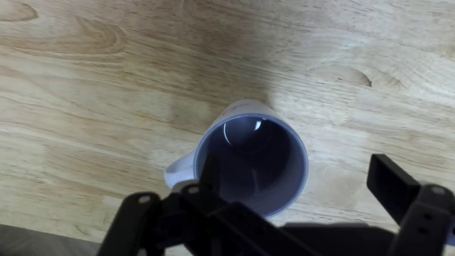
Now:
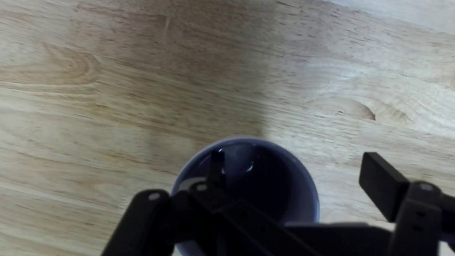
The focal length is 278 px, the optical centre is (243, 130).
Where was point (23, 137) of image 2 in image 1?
[66, 99]
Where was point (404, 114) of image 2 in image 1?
[399, 81]
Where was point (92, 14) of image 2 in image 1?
out of view
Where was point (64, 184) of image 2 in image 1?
[103, 139]
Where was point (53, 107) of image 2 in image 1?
[89, 74]
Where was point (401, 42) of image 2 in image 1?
[402, 13]
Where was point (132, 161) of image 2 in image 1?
[157, 121]
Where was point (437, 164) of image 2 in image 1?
[425, 127]
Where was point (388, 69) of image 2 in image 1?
[387, 39]
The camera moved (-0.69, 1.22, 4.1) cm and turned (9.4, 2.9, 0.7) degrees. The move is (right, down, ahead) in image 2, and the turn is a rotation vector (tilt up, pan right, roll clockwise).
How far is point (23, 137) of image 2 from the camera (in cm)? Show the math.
In image 1: (66, 99)
Lens distortion: small
Corrected for the turn = (66, 99) rotated by (-9.4, -2.9, -0.7) degrees = (46, 147)
Disparity in x = 46 - 23 = 23 px
Pixels from centre = 46 - 243 = -197 px
Depth = (focal length · move right - pixels from centre · move ahead) / disparity = (278 · (-0.69) - (-197) · 4.1) / 23 = (-191.82 - (-807.7)) / 23 = 615.88 / 23 = 26.8 cm
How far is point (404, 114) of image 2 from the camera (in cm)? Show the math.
In image 1: (399, 81)
Lens distortion: small
Corrected for the turn = (399, 81) rotated by (-9.4, -2.9, -0.7) degrees = (378, 126)
Disparity in x = 378 - 404 = -26 px
Pixels from centre = 378 - 243 = 135 px
Depth = (focal length · move right - pixels from centre · move ahead) / disparity = (278 · (-0.69) - 135 · 4.1) / (-26) = (-191.82 - 553.5) / (-26) = -745.32 / (-26) = 28.7 cm
